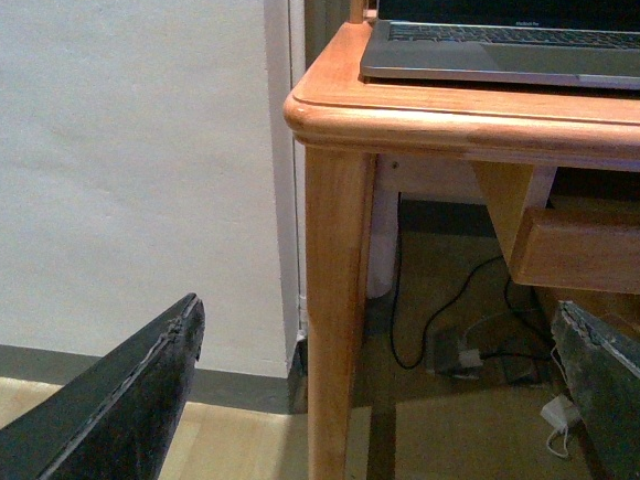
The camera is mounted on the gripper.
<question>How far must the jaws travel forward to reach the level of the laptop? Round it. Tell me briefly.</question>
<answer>Still 39cm.</answer>
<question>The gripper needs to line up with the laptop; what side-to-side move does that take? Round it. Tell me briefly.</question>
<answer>Roughly 19cm right for the laptop.</answer>
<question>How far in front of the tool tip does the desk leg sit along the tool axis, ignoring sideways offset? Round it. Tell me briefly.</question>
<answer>Looks like 18cm.</answer>
